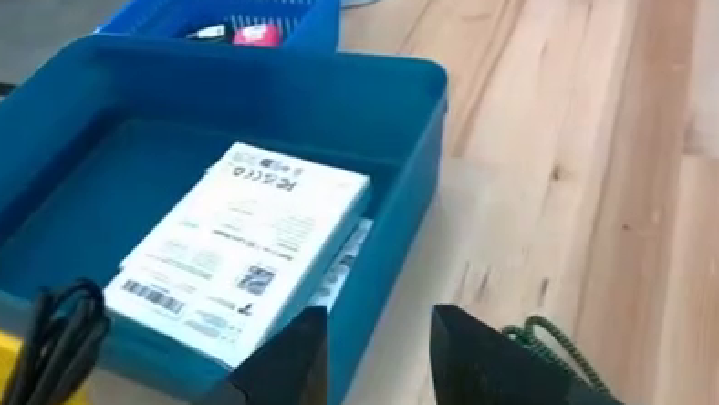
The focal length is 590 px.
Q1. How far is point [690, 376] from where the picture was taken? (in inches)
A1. 9.3 inches

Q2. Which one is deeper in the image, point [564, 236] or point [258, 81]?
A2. Point [258, 81]

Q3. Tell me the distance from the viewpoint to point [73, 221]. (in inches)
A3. 13.8 inches

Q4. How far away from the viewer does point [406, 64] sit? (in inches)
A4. 11.7 inches

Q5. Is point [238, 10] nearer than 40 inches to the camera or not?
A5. Yes

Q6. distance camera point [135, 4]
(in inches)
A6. 16.7 inches

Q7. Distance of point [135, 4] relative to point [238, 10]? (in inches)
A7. 3.0 inches

